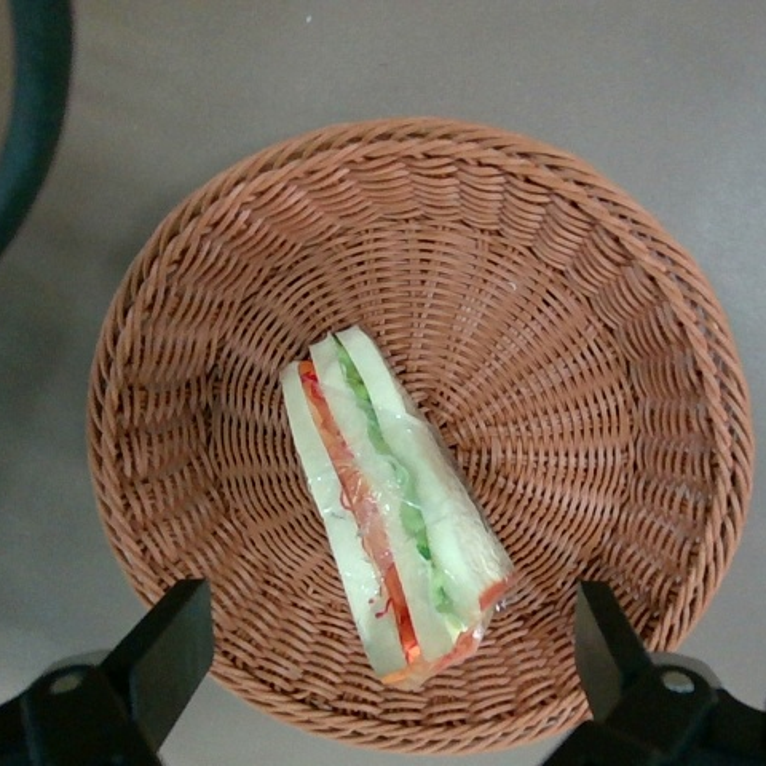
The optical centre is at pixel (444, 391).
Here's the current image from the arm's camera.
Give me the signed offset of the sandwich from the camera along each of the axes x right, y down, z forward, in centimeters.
-0.7, 6.2, 21.7
